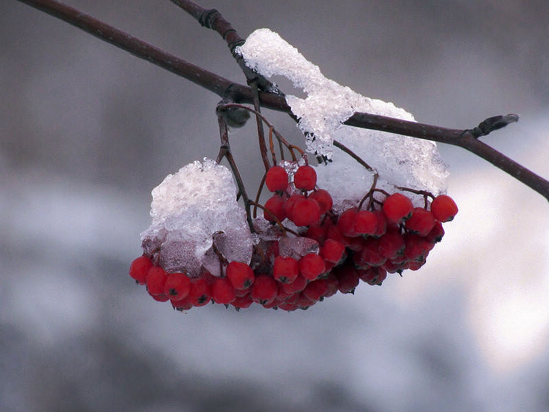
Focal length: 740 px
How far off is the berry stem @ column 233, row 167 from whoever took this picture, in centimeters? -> About 25cm from the camera.
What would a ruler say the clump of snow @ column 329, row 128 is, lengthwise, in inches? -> Around 4in, longest side.
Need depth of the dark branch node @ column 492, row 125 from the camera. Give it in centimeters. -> Approximately 24cm.
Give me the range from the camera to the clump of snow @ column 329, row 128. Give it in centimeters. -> It's about 25cm away.
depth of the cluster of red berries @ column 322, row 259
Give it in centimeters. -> I'd say 24cm.
